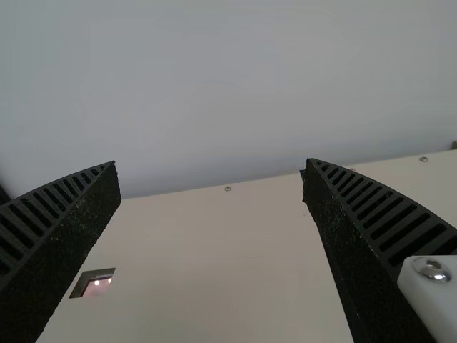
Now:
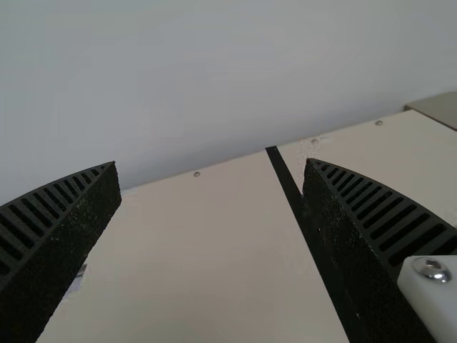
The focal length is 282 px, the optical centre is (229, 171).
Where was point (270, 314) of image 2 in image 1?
out of view
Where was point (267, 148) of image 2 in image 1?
[301, 171]
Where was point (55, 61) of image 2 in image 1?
[105, 65]
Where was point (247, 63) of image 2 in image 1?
[292, 85]
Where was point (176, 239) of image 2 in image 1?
[203, 256]
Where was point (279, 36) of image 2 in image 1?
[329, 60]
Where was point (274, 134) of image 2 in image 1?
[310, 157]
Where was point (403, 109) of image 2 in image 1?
[451, 147]
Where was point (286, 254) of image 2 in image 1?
[314, 293]
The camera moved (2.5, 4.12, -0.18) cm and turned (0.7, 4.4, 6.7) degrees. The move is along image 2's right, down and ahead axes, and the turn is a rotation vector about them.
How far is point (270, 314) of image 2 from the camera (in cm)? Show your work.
Match in image 1: out of view, so can't triangulate
Estimated depth ≈ 31.4 cm
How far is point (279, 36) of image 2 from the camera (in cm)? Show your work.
Match in image 1: (329, 60)
Lens distortion: small
Without the rotation = (329, 60) rotated by (-0.7, -4.4, -6.7) degrees = (292, 57)
Disparity in y = 57 - 36 = 21 px
Pixels from centre = 57 - 171 = -114 px
Depth = (focal length * move down - pixels from centre * move ahead) / disparity = (282 * 4.12 - (-114) * (-0.18)) / 21 = (1161.84 - 20.52) / 21 = 1141.32 / 21 = 54.3 cm
